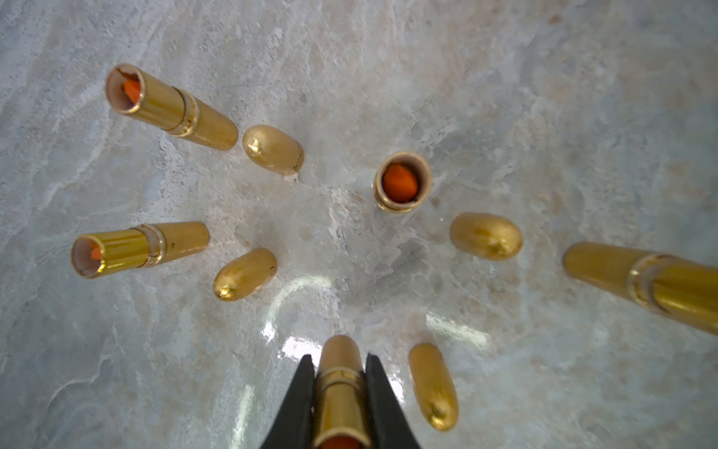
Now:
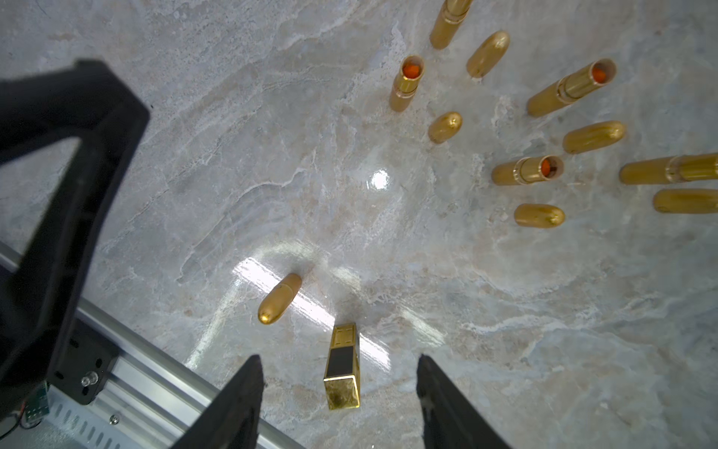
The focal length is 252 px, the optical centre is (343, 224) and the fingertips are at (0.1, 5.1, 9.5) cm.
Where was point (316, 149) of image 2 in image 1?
[115, 326]
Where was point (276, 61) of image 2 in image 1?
[41, 225]
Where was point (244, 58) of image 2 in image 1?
[6, 230]
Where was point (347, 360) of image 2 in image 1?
out of view
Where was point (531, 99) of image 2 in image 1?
[378, 183]
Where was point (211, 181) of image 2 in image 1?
[14, 391]
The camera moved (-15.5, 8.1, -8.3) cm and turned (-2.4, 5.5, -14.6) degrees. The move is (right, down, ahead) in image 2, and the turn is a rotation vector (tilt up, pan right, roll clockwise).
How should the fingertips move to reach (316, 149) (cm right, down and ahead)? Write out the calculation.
Same point in image 1: (115, 326)
Lens distortion: small
Corrected for the turn = (115, 326) rotated by (2.4, -5.5, 14.6) degrees = (50, 255)
Parallax in x = 50 - 316 = -266 px
Pixels from centre = 50 - 343 = -293 px
Depth = (focal length · move right - pixels from centre · move ahead) / parallax = (252 · (-15.5) - (-293) · (-8.3)) / (-266) = (-3906 - 2431.9) / (-266) = -6337.9 / (-266) = 23.8 cm
Right of the camera ≈ -2.6 cm
Down from the camera ≈ -6.7 cm
Offset = (right, down, depth) - fingertips = (-2.6, -6.7, 23.8) - (0.1, 5.1, 9.5) = (-2.7, -11.8, 14.3) cm
Between the fingers? no
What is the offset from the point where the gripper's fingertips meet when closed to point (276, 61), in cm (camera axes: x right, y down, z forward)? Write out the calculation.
Same point in image 1: (41, 225)
Lens distortion: small
Corrected for the turn = (41, 225) rotated by (2.4, -5.5, 14.6) degrees = (-16, 124)
Parallax in x = -16 - 276 = -292 px
Pixels from centre = -16 - 343 = -359 px
Depth = (focal length · move right - pixels from centre · move ahead) / parallax = (252 · (-15.5) - (-359) · (-8.3)) / (-292) = (-3906 - 2979.7) / (-292) = -6885.7 / (-292) = 23.6 cm
Right of the camera ≈ -6.3 cm
Down from the camera ≈ -14.3 cm
Offset = (right, down, depth) - fingertips = (-6.3, -14.3, 23.6) - (0.1, 5.1, 9.5) = (-6.4, -19.4, 14.1) cm
Between the fingers? no
